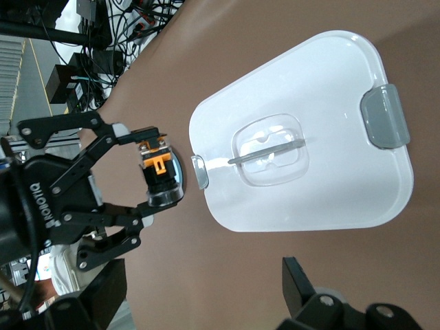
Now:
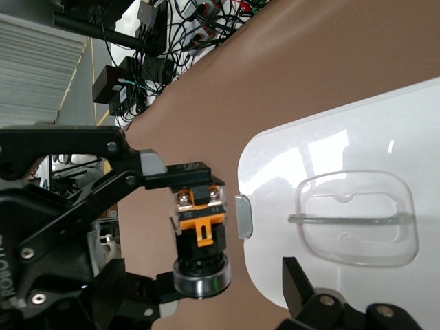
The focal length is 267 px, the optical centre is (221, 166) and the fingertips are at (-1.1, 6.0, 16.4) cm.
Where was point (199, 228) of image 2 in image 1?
[156, 163]
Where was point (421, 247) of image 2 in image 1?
[310, 159]
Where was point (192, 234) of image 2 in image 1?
[152, 167]
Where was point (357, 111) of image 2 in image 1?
[261, 73]
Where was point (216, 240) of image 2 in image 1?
[167, 169]
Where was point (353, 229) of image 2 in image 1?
[272, 159]
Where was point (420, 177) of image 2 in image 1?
[303, 112]
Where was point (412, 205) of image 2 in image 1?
[302, 132]
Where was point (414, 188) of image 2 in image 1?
[301, 121]
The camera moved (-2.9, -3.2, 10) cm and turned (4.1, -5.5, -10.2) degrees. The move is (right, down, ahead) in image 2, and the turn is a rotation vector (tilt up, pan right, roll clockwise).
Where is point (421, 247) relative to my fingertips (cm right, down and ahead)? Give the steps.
Match in image 1: (310, 159)
Lens distortion: small
With the camera's turn undone = (310, 159) rotated by (-4.1, 5.5, 10.2) degrees = (338, 197)
Disparity in x = 338 - 421 = -83 px
Pixels from centre = 338 - 221 = 117 px
Depth = (focal length · move right - pixels from centre · move ahead) / disparity = (267 · (-2.9) - 117 · 10) / (-83) = (-774.3 - 1170) / (-83) = -1944.3 / (-83) = 23.4 cm
Right of the camera ≈ 17.8 cm
Down from the camera ≈ 7.2 cm
From the fingertips = (right, down, depth) - fingertips = (17.8, 7.2, 23.4) - (-1.1, 6.0, 16.4) = (18.9, 1.2, 7.0) cm
Would the fingertips close on that exact spot? no
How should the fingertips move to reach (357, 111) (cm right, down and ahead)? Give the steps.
Match in image 1: (261, 73)
Lens distortion: small
With the camera's turn undone = (261, 73) rotated by (-4.1, 5.5, 10.2) degrees = (301, 103)
Disparity in x = 301 - 357 = -56 px
Pixels from centre = 301 - 221 = 80 px
Depth = (focal length · move right - pixels from centre · move ahead) / disparity = (267 · (-2.9) - 80 · 10) / (-56) = (-774.3 - 800) / (-56) = -1574.3 / (-56) = 28.1 cm
Right of the camera = (x - centre x) · depth / focal length = (357 - 221) · 28.1 / 267 = 14.3 cm
Down from the camera = (y - centre y) · depth / focal length = (111 - 166) · 28.1 / 267 = -5.8 cm
From the fingertips = (right, down, depth) - fingertips = (14.3, -5.8, 28.1) - (-1.1, 6.0, 16.4) = (15.4, -11.8, 11.7) cm
Would the fingertips close on that exact spot? no
